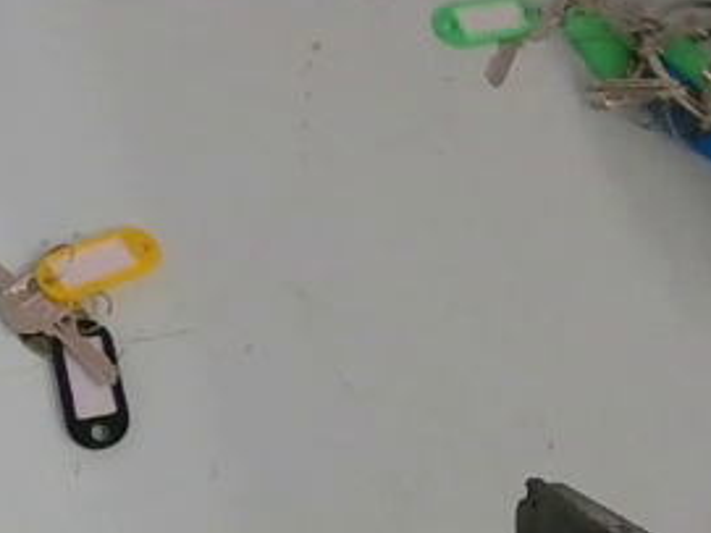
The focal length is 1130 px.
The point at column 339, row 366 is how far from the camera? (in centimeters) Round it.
~42 cm
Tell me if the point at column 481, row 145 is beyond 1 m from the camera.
nope
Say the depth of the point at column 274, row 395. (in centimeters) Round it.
~41 cm
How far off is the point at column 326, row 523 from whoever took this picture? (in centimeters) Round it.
~39 cm
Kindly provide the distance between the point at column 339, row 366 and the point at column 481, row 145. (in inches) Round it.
~5 in
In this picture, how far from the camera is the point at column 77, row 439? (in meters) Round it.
~0.38 m
